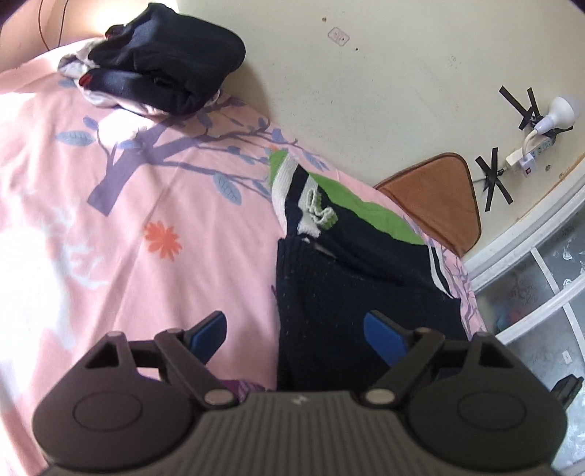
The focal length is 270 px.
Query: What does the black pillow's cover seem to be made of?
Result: Fabric
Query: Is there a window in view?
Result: Yes, on the right side.
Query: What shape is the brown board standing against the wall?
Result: It is a flat panel with rounded corners.
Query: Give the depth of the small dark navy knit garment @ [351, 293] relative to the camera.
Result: 26.1 centimetres.
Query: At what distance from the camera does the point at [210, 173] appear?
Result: 25.8 centimetres.
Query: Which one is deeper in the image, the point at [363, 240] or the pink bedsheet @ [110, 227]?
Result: The point at [363, 240].
